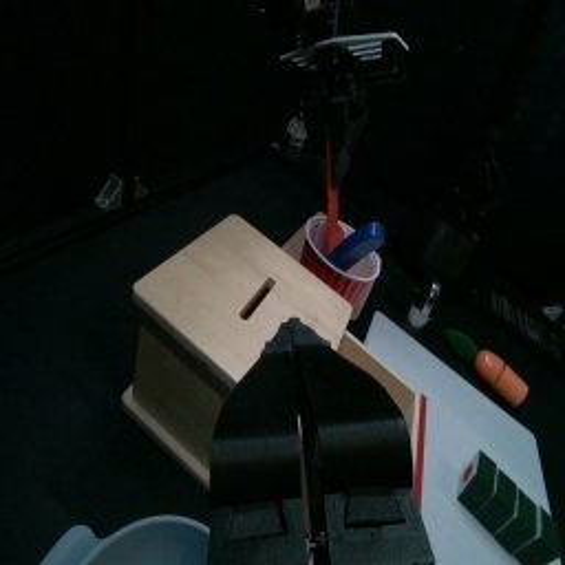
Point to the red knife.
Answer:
[329, 182]

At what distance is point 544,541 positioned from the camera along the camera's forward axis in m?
0.323
